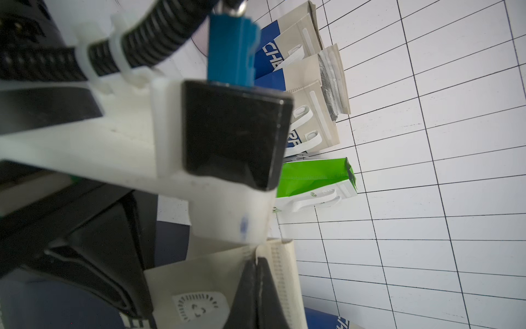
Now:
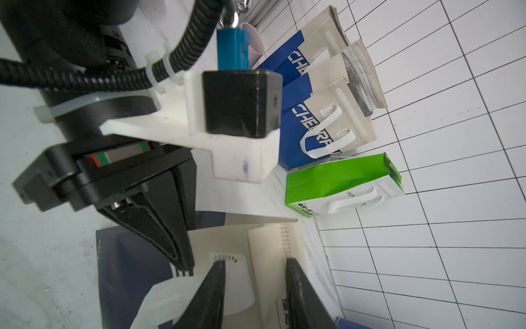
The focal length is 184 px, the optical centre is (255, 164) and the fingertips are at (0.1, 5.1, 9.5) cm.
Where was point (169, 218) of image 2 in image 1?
[116, 268]
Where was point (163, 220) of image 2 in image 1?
[106, 273]
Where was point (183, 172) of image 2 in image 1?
[139, 200]
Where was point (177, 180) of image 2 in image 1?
[130, 213]
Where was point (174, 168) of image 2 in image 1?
[127, 197]
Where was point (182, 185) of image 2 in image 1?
[138, 217]
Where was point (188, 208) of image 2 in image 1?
[145, 244]
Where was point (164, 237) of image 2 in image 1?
[108, 287]
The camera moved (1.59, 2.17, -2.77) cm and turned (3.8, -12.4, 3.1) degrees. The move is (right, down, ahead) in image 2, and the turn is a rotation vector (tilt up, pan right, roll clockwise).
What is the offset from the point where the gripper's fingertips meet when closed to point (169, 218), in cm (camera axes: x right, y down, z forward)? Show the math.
Same point in image 1: (116, 268)
Lens distortion: small
With the camera's turn undone = (116, 268) rotated by (-3.8, 12.4, -3.1) degrees = (172, 276)
Parallax in y = 276 - 218 = 58 px
Pixels from centre = 276 - 164 = 112 px
Depth = (focal length * move down - pixels from centre * move ahead) / parallax = (184 * 2.17 - 112 * (-2.77)) / 58 = (399.28 - (-310.24)) / 58 = 709.52 / 58 = 12.2 cm
Right of the camera ~ -5.7 cm
Down from the camera ~ 3.4 cm
From the fingertips = (right, down, depth) - fingertips = (-5.7, 3.4, 12.2) - (0.1, 5.1, 9.5) = (-5.8, -1.7, 2.7) cm
Between the fingers? no
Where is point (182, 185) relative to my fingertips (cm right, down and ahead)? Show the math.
Same point in image 1: (138, 217)
Lens distortion: small
With the camera's turn undone = (138, 217) rotated by (-3.8, 12.4, -3.1) degrees = (189, 229)
Parallax in y = 229 - 185 = 44 px
Pixels from centre = 229 - 164 = 65 px
Depth = (focal length * move down - pixels from centre * move ahead) / parallax = (184 * 2.17 - 65 * (-2.77)) / 44 = (399.28 - (-180.05)) / 44 = 579.33 / 44 = 13.2 cm
Right of the camera = (x - centre x) * depth / focal length = (182 - 255) * 13.2 / 184 = -5.2 cm
Down from the camera = (y - centre y) * depth / focal length = (185 - 164) * 13.2 / 184 = 1.5 cm
From the fingertips = (right, down, depth) - fingertips = (-5.2, 1.5, 13.2) - (0.1, 5.1, 9.5) = (-5.3, -3.6, 3.7) cm
Between the fingers? no
